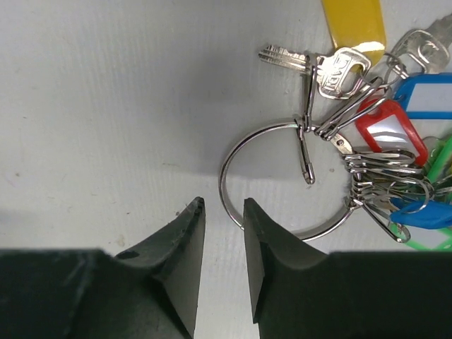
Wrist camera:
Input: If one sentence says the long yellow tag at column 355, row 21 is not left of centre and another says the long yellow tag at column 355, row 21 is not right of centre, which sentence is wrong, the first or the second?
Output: The second
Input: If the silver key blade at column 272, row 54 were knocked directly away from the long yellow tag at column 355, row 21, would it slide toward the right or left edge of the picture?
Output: Left
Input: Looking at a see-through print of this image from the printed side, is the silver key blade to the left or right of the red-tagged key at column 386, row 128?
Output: Left
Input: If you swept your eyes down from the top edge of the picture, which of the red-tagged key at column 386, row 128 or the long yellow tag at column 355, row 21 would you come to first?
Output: The long yellow tag
